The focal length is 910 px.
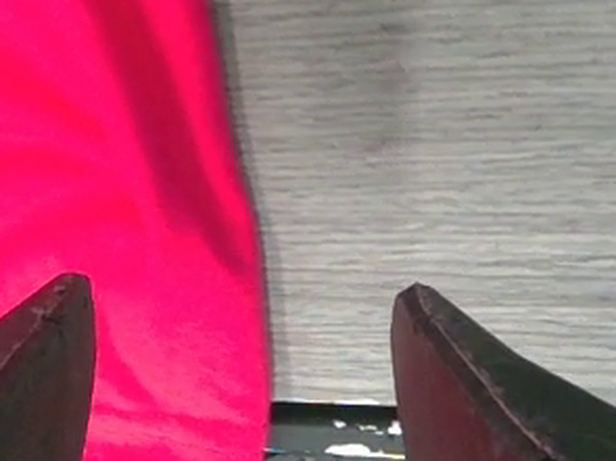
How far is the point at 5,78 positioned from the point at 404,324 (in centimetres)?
11.4

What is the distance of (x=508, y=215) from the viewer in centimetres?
20.2

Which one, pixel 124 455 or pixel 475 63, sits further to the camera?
pixel 124 455

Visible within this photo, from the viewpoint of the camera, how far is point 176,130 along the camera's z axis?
0.649ft

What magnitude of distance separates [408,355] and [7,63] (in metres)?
0.117

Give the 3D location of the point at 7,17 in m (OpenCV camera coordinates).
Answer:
(-0.066, -0.047, 0.193)

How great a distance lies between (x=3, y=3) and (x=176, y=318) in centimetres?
8.2

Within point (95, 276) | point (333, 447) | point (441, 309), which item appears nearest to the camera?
point (441, 309)

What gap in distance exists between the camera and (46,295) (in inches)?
5.33

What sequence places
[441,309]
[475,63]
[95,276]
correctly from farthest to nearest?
[95,276]
[475,63]
[441,309]

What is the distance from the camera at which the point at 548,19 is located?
7.17 inches

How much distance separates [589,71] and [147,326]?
0.116 meters

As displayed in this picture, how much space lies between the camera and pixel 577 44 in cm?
18.4

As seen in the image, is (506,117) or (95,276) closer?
(506,117)

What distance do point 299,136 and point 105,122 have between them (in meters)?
0.043

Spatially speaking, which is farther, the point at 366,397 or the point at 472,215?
the point at 366,397

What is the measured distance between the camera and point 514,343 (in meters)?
0.216

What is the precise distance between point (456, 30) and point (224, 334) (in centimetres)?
8.8

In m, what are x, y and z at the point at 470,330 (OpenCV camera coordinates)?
(0.021, 0.013, 0.120)

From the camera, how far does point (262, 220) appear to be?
211mm

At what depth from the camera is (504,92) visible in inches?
7.48

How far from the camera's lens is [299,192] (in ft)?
0.677

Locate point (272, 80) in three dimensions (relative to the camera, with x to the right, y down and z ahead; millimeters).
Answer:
(-8, -33, 196)
